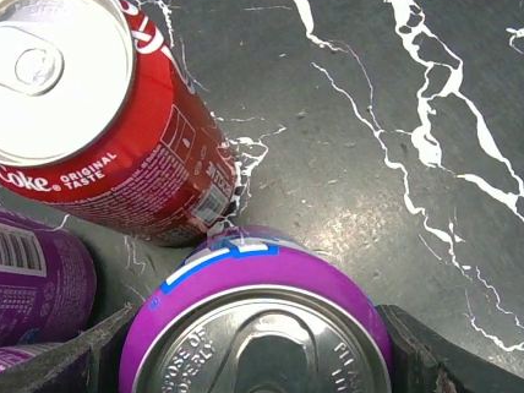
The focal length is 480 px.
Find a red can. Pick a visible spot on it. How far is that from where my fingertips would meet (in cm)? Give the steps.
Where the fingertips would meet: pixel (263, 314), depth ≈ 14.9 cm
Red can: pixel (64, 87), depth ≈ 12.3 cm
Forward = object depth − fingertip depth = 12.3 − 14.9 = -2.6 cm
Right of the fingertips ≈ -5.0 cm
Down from the fingertips ≈ -6.1 cm
Straight-line distance = √(forward² + right² + down²) = √((-2.6)² + (-5.0)² + (-6.1)²) = 8.3 cm
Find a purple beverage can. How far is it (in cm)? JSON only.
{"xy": [257, 359], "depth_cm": 10.0}
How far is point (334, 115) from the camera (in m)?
0.235
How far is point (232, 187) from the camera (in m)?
0.223
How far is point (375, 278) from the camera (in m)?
0.225
